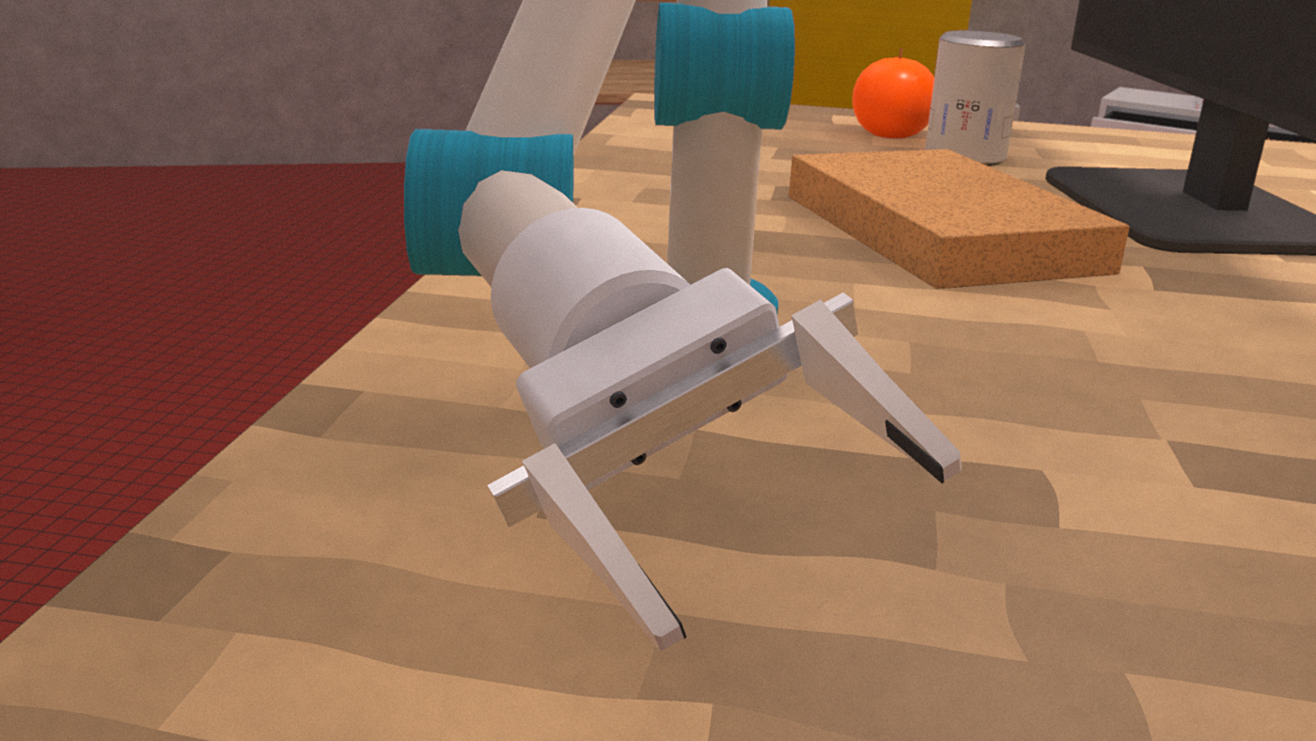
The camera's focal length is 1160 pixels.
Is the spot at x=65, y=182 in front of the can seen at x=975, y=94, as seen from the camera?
no

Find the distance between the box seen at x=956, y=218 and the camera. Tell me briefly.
I'd say 75.1 cm.

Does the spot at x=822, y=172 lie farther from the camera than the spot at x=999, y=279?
yes

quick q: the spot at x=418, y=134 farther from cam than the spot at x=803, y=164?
no

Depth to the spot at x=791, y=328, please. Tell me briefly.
34.6 cm or so.

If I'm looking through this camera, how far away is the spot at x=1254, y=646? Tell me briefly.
39.5 cm, roughly.

